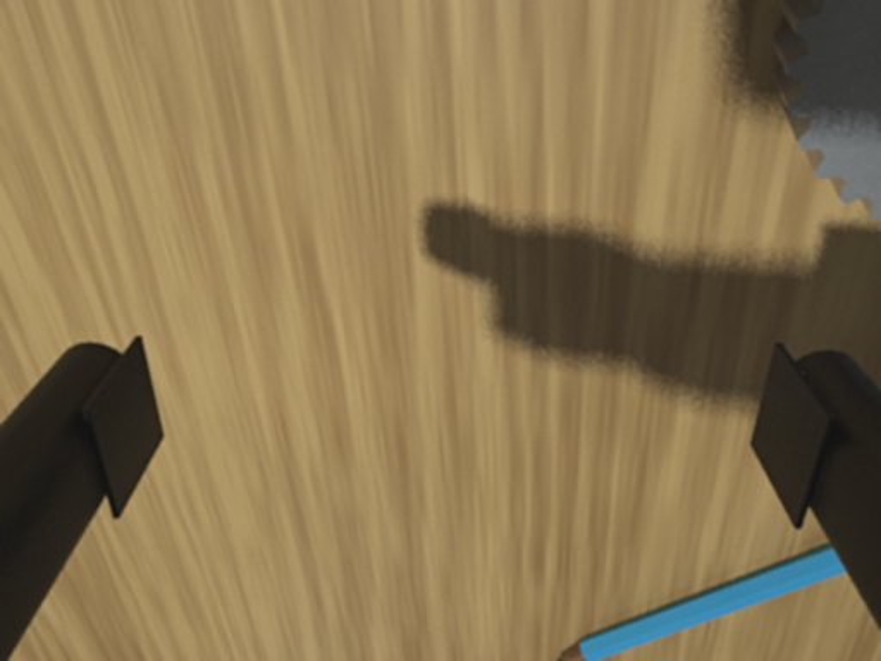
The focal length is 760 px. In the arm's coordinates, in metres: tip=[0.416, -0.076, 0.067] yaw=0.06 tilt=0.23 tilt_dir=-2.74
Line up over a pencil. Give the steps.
Pencil: at (709, 605)
Spot straight below the gripper: (540, 157)
Error right in the image ~ 0.056 m
Error up in the image ~ -0.122 m
Image right, in the arm's axes = (cos(yaw), sin(yaw)) = (cos(0.06), sin(0.06)) = (0.998, 0.060)
Image up, in the arm's axes = (-sin(yaw), cos(yaw)) = (-0.060, 0.998)
Move = error right * image right + error up * image up = 0.056 * (0.998, 0.060) + (-0.122) * (-0.060, 0.998) = (0.063, -0.118) m
Goal = tip + move = (0.416, -0.076) + (0.063, -0.118) = (0.479, -0.194) m
Distance to move = sqrt(0.063**2 + (-0.118)**2) = 0.134 m
Lined up before the move (within 0.02 m)? 0.134 >= 0.02, so no
